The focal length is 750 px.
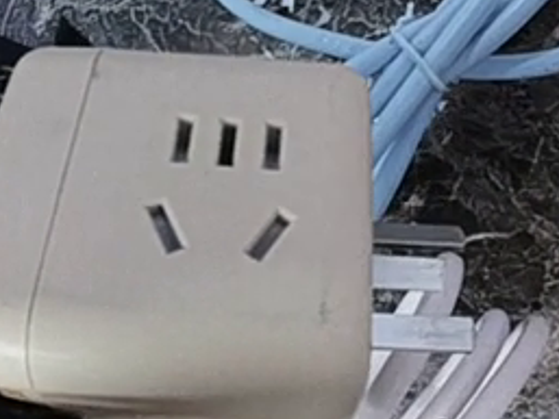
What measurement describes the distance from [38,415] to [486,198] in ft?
0.551

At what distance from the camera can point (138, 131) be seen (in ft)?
0.340

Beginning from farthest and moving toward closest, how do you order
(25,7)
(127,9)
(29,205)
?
(25,7) > (127,9) > (29,205)

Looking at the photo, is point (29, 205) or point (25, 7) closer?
point (29, 205)

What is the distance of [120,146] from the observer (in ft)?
0.335

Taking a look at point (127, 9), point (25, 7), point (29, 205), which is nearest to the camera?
point (29, 205)

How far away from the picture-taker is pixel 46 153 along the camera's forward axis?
0.332 ft

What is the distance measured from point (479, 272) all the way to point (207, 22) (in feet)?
0.487

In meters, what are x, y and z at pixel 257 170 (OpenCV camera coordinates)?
(-0.003, -0.005, 0.102)

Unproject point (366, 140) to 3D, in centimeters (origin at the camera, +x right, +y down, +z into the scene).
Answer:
(1.3, -1.0, 10.6)

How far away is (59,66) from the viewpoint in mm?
110

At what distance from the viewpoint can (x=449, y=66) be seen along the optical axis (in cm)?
19.4

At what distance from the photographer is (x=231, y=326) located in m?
0.090

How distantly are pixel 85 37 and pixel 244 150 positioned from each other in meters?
0.257

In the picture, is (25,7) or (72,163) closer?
(72,163)

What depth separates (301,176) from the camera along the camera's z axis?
10.1 centimetres

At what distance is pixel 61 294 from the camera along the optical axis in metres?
0.091

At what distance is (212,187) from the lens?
10.0 centimetres

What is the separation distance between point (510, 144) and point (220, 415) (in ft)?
0.535

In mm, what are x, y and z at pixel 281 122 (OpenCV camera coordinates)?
(0, -12, 106)

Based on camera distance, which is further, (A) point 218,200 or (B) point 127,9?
(B) point 127,9

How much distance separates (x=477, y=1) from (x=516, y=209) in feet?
0.232
